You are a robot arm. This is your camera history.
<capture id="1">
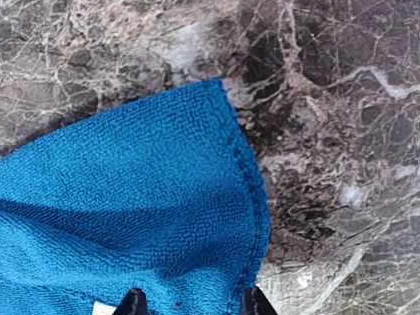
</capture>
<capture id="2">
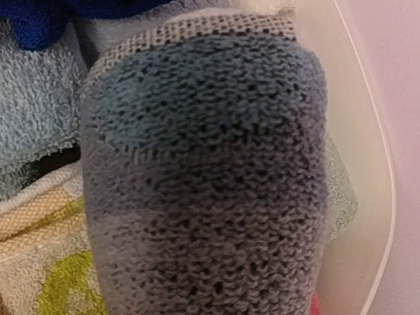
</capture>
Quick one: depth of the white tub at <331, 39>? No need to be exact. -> Looks like 226 mm.
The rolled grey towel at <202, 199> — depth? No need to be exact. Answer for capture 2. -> About 57 mm.
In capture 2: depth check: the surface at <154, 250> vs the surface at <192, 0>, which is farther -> The surface at <192, 0> is further away.
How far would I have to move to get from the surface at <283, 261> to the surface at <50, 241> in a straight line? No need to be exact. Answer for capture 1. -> 80 mm or so.
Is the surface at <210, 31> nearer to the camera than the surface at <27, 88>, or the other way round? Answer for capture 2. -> The surface at <210, 31> is closest.
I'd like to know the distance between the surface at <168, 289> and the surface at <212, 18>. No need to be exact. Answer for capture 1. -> About 87 mm apart.
